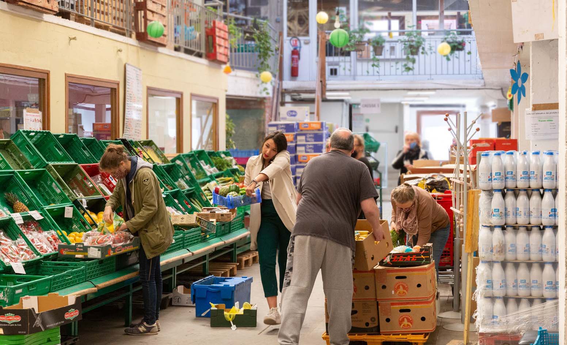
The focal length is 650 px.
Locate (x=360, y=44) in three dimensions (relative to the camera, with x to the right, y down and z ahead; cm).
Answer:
(239, -401, 2020)

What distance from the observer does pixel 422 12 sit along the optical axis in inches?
741

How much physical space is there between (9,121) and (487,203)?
17.2 ft

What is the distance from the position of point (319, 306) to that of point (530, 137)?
115 inches

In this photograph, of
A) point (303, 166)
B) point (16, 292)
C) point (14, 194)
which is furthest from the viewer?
point (303, 166)

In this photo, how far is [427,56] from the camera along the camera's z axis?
818 inches

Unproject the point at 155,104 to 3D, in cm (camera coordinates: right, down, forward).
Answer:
(-215, -114, 1085)

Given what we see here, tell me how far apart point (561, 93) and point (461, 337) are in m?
3.36

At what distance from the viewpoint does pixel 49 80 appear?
7828mm

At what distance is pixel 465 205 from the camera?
19.7 ft

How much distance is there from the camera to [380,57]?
2159 cm

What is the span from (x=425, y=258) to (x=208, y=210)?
366cm

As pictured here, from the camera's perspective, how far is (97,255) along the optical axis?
5.61m

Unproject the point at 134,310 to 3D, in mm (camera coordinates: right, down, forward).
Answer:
(-1663, 1536, 7223)

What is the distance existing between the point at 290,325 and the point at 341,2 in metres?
18.2

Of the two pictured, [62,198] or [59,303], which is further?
[62,198]

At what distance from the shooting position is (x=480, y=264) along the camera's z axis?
5.11m

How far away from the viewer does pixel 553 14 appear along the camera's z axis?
5.14 m

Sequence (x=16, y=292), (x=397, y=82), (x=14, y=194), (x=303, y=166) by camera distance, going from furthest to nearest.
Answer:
1. (x=397, y=82)
2. (x=303, y=166)
3. (x=14, y=194)
4. (x=16, y=292)

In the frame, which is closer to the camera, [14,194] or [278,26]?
[14,194]

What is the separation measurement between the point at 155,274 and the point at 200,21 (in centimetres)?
764

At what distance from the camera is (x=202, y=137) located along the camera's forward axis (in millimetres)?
13094

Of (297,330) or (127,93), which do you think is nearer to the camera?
(297,330)
